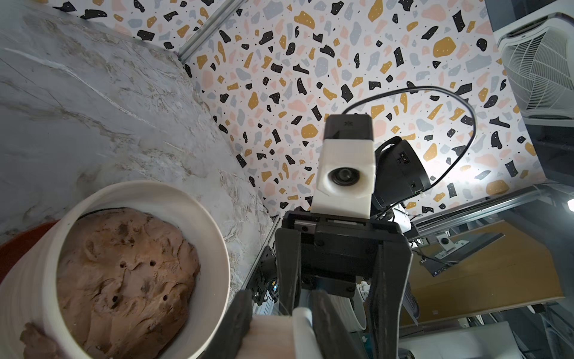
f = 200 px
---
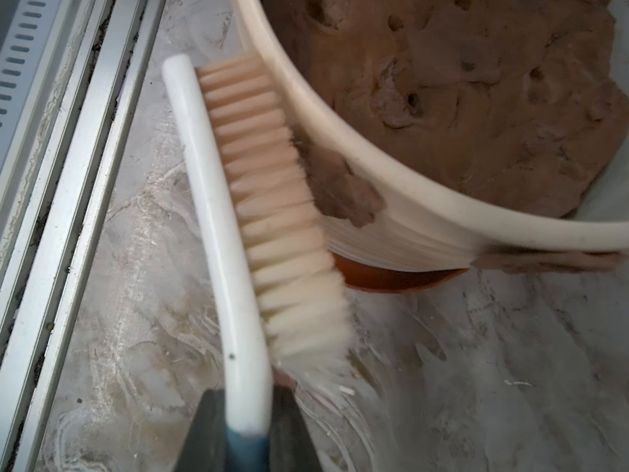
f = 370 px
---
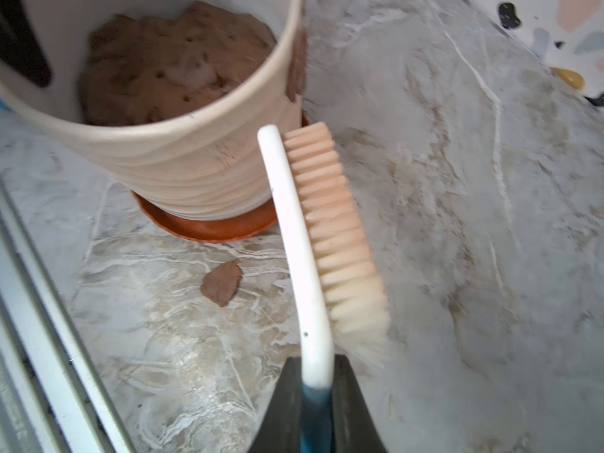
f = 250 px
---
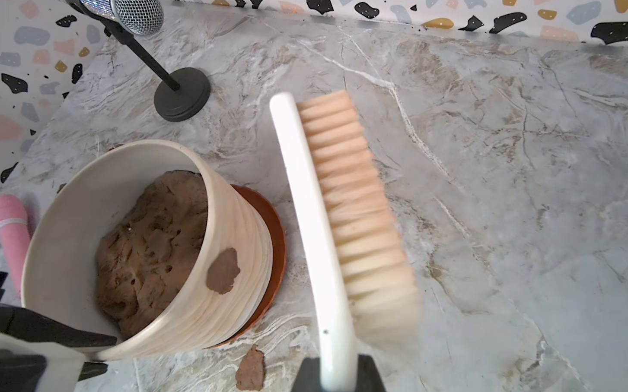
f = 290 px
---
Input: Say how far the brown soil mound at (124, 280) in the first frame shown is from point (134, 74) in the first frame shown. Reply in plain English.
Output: Straight line: 20.4 inches.
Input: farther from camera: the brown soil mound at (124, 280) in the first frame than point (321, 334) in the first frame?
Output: yes
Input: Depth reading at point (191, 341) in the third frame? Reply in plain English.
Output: About 10.7 inches from the camera.
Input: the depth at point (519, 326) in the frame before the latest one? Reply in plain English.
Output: Approximately 10.7 inches.
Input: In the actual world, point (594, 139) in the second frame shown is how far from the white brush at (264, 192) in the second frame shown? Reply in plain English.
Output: It's about 6.3 inches.
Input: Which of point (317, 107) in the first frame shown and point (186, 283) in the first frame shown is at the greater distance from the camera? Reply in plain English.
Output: Point (317, 107) in the first frame shown is the more distant one.
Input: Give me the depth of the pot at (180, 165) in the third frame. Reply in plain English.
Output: I'd say 6.5 inches.
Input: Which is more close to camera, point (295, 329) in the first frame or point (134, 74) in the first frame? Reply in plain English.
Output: Point (295, 329) in the first frame is closer.
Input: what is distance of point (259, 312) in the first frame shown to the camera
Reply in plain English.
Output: Depth: 22.7 inches.
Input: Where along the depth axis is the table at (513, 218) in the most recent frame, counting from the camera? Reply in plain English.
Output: About 13.9 inches from the camera.
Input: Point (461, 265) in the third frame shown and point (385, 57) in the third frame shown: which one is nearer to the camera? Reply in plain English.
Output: Point (461, 265) in the third frame shown, it seems.
